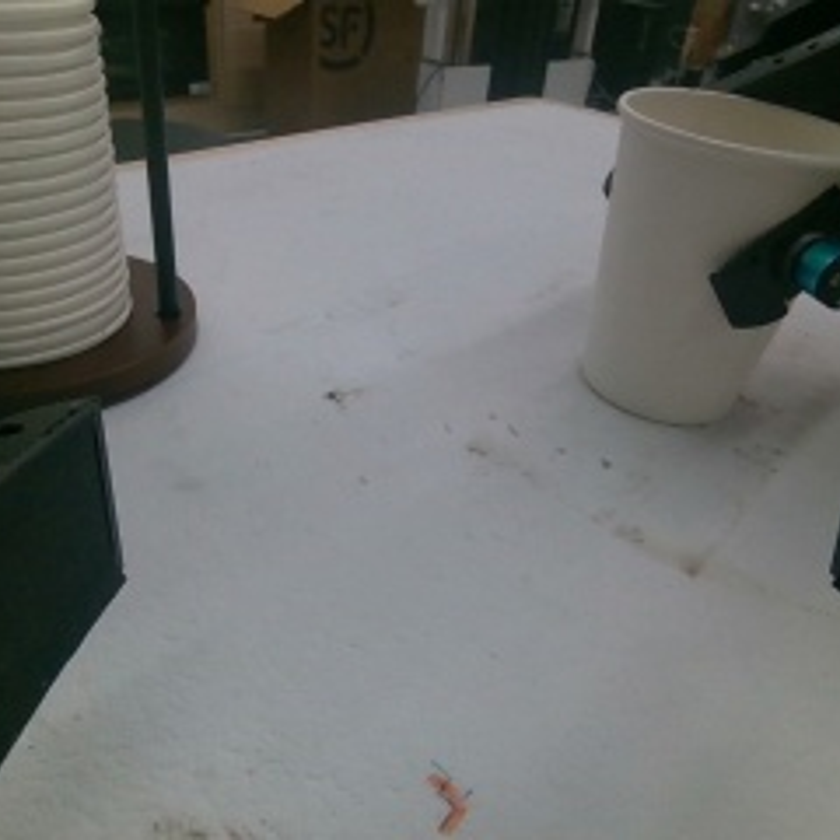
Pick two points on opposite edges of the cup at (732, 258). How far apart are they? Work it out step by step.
Actual size ≈ 10.5 cm
Opposite edges: (708, 421), (756, 103)
Size in pixels = √((756 − 708)² + (421 − 103)²) = 322 px
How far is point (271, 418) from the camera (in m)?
0.233
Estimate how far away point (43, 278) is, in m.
0.217
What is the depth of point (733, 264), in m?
0.209
